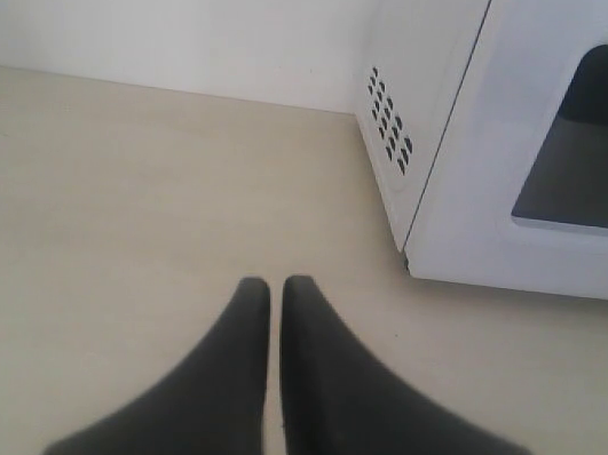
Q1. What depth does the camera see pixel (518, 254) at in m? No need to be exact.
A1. 0.42

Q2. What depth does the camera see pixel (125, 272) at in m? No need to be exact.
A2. 0.41

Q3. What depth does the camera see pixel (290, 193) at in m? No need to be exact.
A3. 0.53

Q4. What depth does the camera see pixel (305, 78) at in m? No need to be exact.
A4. 0.67

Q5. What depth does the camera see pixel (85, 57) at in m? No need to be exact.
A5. 0.64

